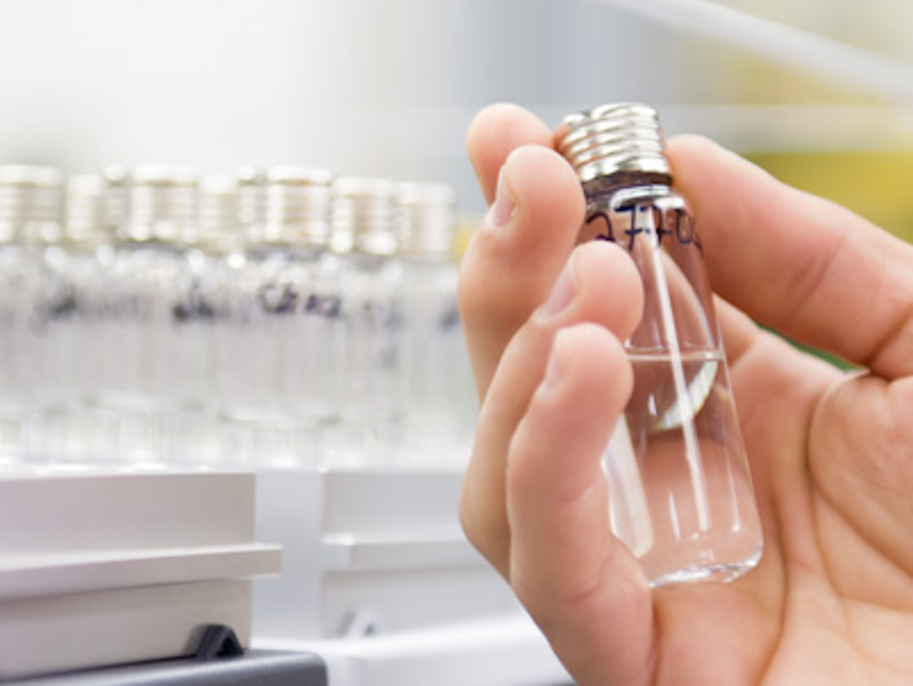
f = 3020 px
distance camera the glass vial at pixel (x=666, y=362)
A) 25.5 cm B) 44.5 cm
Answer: B
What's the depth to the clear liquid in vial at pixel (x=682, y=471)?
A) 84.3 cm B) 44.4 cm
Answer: B
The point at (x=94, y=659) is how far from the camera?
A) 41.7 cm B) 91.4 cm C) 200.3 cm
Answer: A
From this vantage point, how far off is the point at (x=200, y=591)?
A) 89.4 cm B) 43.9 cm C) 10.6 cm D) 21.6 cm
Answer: B
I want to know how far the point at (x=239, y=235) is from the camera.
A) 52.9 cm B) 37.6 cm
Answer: A
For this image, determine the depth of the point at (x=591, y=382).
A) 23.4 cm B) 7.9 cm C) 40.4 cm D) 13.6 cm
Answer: C
